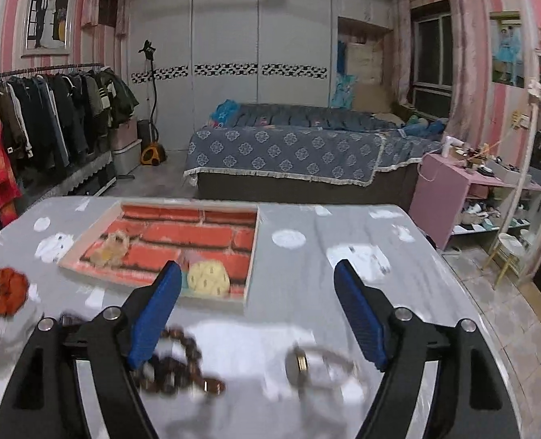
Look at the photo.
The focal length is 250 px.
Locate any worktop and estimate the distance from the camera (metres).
[296, 331], 0.29 meters

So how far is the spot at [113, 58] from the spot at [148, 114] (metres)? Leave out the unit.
1.04

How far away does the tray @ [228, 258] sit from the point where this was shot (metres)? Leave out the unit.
0.41

